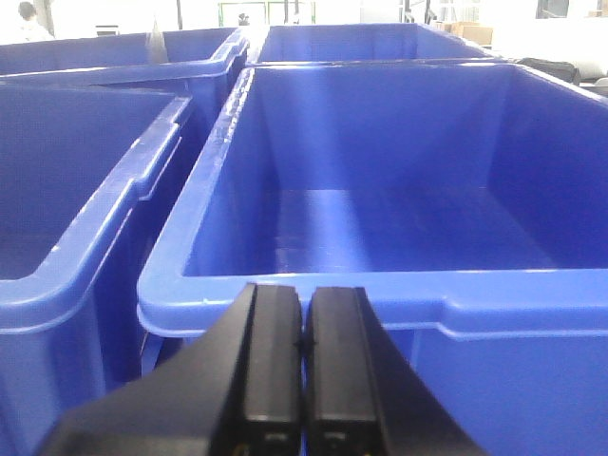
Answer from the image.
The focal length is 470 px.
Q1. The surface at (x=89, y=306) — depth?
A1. 225 millimetres

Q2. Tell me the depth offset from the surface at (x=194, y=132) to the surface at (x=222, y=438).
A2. -422 millimetres

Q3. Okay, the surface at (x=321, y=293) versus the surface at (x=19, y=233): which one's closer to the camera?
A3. the surface at (x=321, y=293)

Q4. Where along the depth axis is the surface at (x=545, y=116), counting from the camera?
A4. 505 millimetres

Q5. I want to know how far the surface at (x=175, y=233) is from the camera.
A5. 221 millimetres

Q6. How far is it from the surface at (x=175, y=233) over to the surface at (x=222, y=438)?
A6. 164 millimetres

